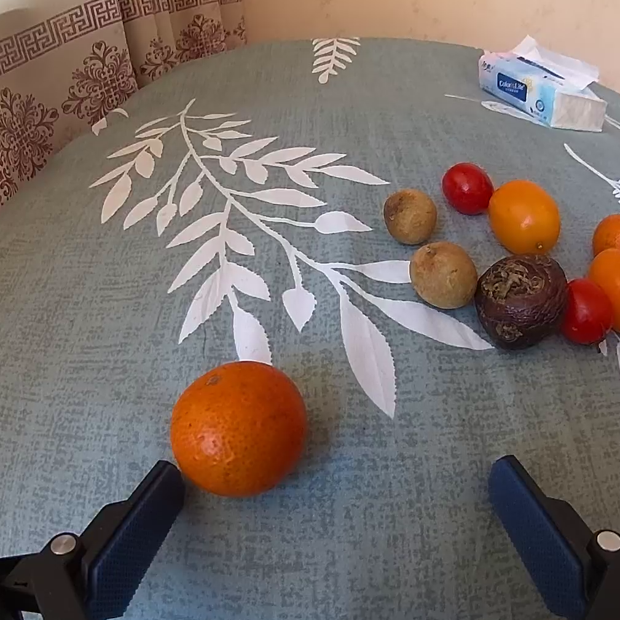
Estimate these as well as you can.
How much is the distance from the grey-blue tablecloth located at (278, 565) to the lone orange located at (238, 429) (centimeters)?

4.3 cm

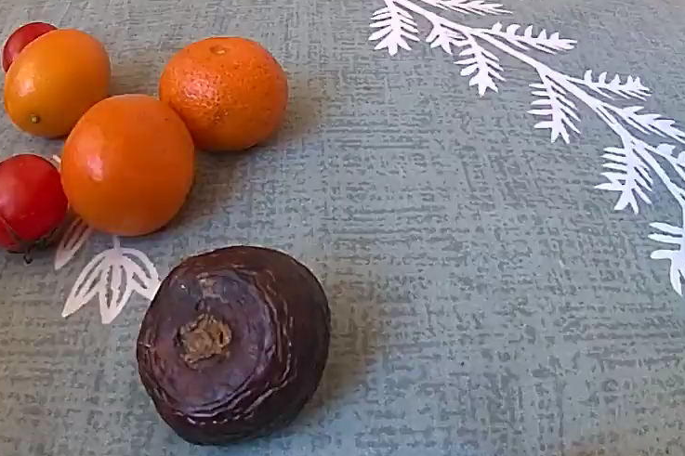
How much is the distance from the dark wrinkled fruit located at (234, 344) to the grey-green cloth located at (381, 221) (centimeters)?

6.5 cm

